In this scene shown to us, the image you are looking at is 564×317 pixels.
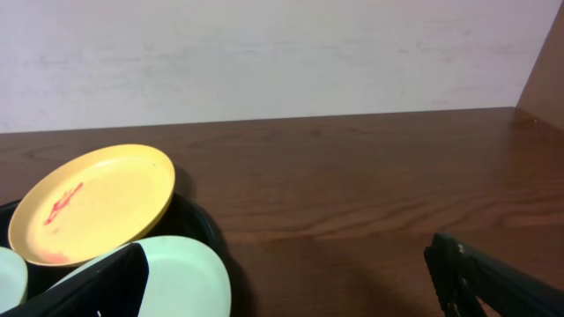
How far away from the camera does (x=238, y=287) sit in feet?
0.904

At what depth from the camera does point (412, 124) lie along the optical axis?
1.890ft

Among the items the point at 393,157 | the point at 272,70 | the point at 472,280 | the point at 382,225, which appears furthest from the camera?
the point at 272,70

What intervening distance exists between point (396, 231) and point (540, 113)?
50.2 centimetres

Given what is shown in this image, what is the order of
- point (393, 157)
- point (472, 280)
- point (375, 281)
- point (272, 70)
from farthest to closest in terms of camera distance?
point (272, 70)
point (393, 157)
point (375, 281)
point (472, 280)

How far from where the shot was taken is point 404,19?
0.531 meters

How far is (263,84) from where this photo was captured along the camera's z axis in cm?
58.2

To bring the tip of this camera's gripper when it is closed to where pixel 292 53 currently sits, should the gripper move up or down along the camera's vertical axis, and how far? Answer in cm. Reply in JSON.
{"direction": "up", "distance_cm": 23.7}

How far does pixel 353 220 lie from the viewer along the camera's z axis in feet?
1.143

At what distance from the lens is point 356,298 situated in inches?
10.28

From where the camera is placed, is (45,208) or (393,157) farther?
(393,157)

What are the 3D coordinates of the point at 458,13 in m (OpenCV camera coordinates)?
(0.335, -0.269, 0.529)

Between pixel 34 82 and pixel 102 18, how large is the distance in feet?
0.657

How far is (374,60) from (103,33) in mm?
515

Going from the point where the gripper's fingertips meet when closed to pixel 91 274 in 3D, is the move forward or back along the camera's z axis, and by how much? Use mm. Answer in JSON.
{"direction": "back", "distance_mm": 21}

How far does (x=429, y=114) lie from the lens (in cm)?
61.7

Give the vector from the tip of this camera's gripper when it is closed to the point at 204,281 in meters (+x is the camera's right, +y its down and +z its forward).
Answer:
(-0.067, 0.075, 0.158)

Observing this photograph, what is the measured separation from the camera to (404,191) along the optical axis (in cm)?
39.2

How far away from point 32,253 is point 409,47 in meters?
0.657

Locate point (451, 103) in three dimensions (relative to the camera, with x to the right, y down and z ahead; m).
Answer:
(0.377, -0.118, 0.622)

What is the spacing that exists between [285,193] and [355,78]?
31.9cm

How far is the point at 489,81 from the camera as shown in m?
0.599

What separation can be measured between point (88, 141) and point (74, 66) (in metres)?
0.146

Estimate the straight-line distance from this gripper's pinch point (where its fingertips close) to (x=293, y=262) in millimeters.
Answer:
217

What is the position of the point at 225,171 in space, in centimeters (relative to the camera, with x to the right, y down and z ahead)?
(-8.5, 2.2, 45.1)

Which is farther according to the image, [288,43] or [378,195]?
[288,43]

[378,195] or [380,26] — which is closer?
[378,195]
